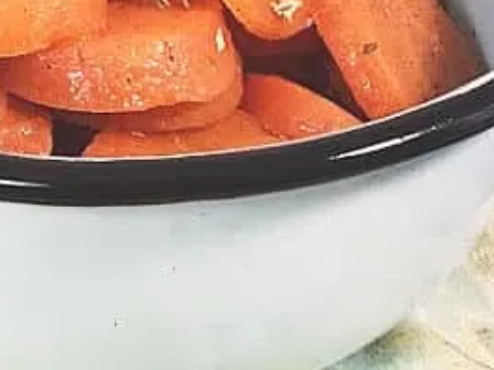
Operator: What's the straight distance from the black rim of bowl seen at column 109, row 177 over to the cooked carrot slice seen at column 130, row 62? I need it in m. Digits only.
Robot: 0.042
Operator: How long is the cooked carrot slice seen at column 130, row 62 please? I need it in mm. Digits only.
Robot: 36
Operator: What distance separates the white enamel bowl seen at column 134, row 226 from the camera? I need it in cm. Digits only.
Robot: 39.6
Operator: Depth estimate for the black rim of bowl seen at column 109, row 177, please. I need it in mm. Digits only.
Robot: 388
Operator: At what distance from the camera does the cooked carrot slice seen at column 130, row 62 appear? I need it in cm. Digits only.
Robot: 42.7
